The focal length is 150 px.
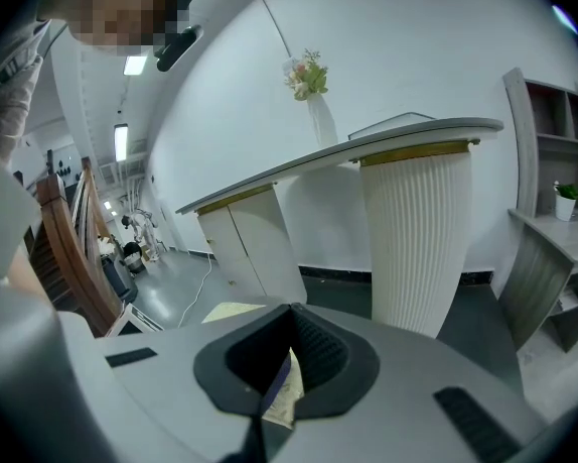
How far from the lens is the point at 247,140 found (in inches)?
37.30

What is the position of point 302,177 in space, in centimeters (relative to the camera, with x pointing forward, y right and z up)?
(86.2, 7.9, 31.9)

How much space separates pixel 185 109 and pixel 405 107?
6.165ft

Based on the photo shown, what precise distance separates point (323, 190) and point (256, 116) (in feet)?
2.133

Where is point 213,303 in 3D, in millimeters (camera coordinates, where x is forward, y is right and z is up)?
(1186, -654, -623)

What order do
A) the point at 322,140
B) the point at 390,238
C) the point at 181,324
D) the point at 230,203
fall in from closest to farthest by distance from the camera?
the point at 390,238 < the point at 322,140 < the point at 230,203 < the point at 181,324

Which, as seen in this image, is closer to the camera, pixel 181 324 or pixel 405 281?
pixel 405 281

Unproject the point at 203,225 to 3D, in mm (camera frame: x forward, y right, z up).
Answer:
(598, -360, 25)

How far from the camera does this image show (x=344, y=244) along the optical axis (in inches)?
35.31

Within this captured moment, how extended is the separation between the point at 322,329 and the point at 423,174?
0.302 metres

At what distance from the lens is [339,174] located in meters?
0.744

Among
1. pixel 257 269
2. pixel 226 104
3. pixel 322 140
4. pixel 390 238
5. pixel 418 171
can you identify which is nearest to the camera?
pixel 418 171

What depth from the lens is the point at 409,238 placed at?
27.1cm

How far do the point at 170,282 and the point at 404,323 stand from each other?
2411 mm

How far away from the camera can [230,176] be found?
1.177 metres

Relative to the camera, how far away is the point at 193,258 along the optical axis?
2.348 meters

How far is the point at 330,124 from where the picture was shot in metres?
0.399

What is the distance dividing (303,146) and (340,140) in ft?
0.682

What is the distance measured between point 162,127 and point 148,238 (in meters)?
2.706

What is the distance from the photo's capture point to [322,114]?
1.270ft

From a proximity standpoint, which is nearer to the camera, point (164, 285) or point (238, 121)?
point (238, 121)

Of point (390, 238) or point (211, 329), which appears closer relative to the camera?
point (211, 329)

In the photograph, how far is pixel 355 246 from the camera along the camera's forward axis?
33.99 inches
